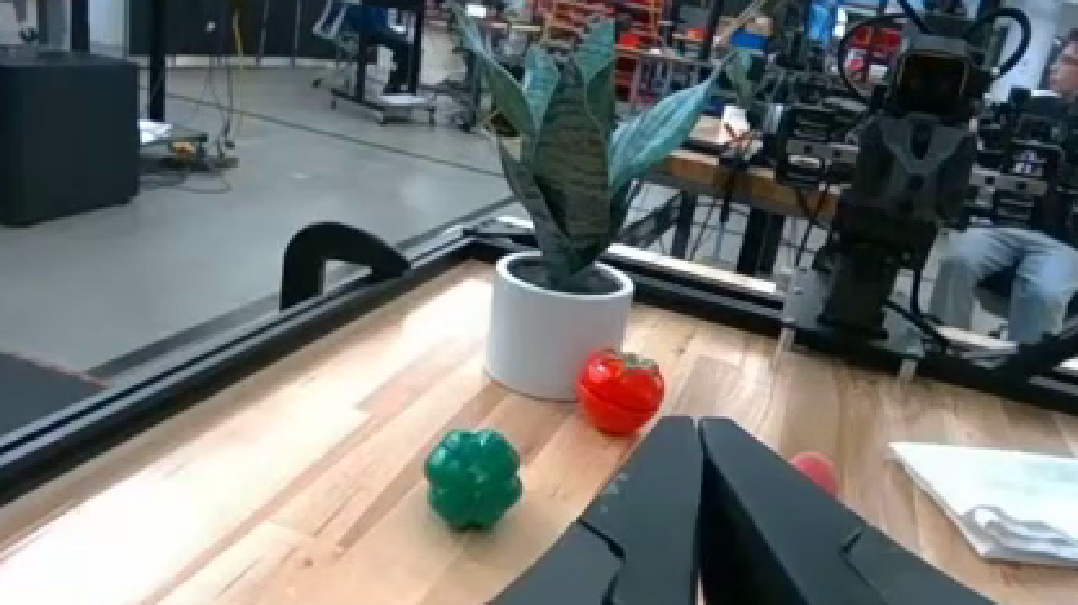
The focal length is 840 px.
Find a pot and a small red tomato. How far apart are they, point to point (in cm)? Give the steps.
Pot: pixel (551, 324), depth: about 54.5 cm
Small red tomato: pixel (619, 383), depth: about 51.6 cm
Offset across the image: about 5.7 cm
Depth offset = 54.5 - 51.6 = 2.9 cm
Total distance = sqrt(offset across the image^2 + depth offset^2) = sqrt(5.7^2 + 2.9^2) = 6.4 cm
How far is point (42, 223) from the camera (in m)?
3.221
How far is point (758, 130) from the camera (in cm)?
176.5
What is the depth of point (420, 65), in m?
5.327
